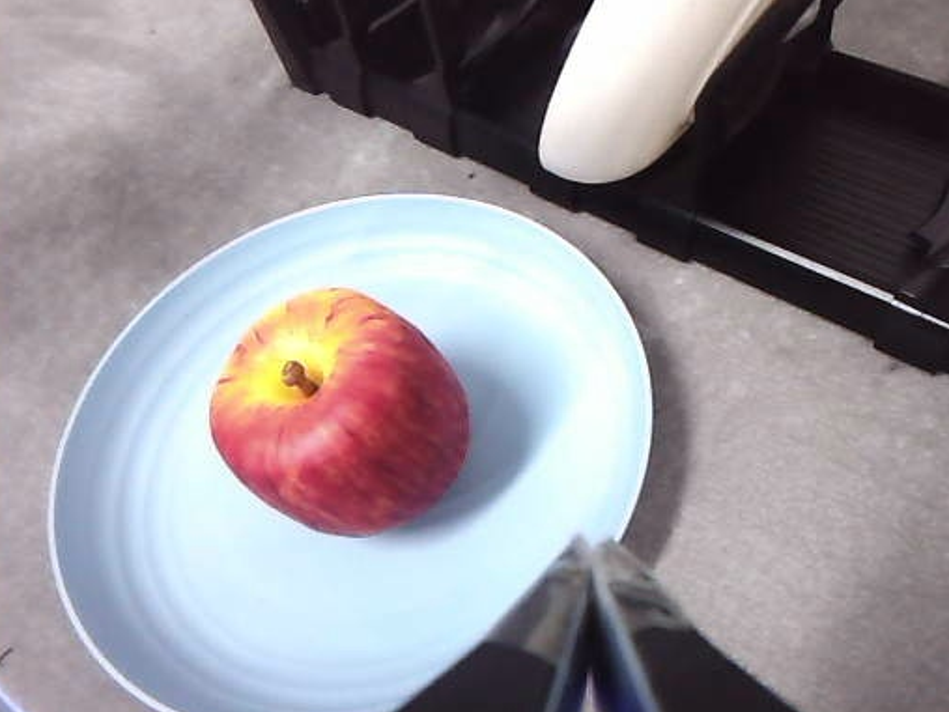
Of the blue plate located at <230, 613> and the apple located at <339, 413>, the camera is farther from the blue plate.
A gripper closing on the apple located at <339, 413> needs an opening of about 7.5 centimetres.
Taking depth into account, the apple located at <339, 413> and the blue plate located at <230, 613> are 9.2 centimetres apart.
